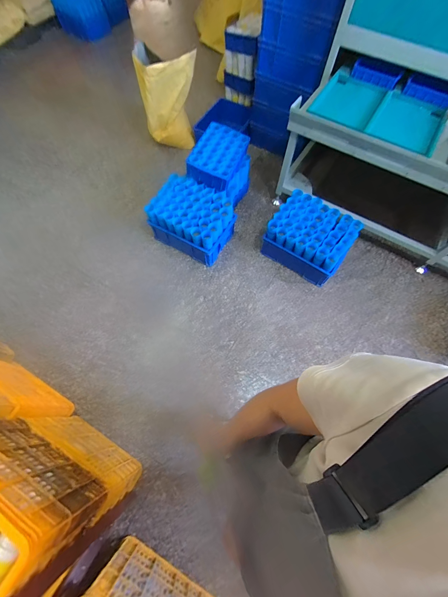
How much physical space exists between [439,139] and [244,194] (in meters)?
1.07

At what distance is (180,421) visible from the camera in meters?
1.28

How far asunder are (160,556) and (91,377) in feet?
2.78

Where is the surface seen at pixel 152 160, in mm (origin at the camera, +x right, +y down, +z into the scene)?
(-598, -1163, 2099)

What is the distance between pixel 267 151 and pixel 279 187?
542 millimetres

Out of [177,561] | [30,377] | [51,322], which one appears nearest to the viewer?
[177,561]

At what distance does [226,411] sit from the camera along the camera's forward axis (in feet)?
4.13

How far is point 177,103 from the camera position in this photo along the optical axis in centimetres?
179.2

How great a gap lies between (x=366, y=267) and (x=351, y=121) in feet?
2.70

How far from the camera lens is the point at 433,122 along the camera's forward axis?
1.26 meters

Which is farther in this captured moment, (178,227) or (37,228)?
(37,228)

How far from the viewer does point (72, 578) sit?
0.79 meters

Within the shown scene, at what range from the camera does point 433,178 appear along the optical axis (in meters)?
1.20

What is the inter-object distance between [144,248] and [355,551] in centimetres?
166.9

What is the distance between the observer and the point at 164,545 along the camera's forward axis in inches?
43.00

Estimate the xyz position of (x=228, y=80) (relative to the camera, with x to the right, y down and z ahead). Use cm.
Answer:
(3.9, -181.6, 207.3)

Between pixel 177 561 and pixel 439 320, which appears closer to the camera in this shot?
pixel 177 561

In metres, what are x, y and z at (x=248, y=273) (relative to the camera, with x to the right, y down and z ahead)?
(0.152, -0.154, 1.556)

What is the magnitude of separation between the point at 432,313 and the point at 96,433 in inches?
78.95

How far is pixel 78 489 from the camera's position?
72.4 cm

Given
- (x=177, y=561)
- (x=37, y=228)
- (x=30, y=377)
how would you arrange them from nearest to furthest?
(x=177, y=561)
(x=30, y=377)
(x=37, y=228)

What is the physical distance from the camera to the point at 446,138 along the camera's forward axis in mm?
1161
